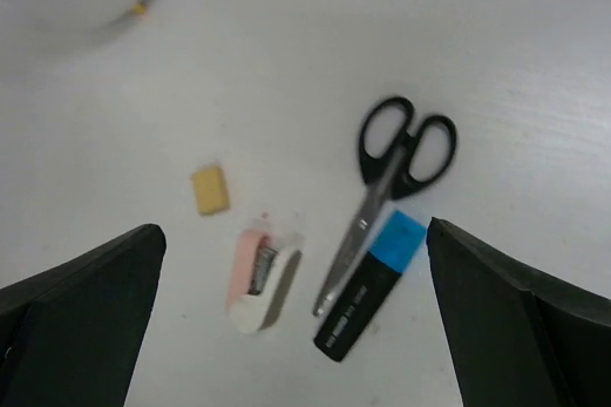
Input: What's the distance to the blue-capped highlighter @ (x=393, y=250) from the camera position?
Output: The camera is separated from the blue-capped highlighter @ (x=393, y=250) by 287mm.
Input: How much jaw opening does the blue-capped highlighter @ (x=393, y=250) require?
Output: The blue-capped highlighter @ (x=393, y=250) is approximately 25mm in width.
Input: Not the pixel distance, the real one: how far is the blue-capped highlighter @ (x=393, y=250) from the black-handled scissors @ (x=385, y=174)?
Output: As the crow flies, the blue-capped highlighter @ (x=393, y=250) to the black-handled scissors @ (x=385, y=174) is 50mm.
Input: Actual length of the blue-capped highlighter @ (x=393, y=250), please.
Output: A ruler laid along the blue-capped highlighter @ (x=393, y=250) would read about 104mm.
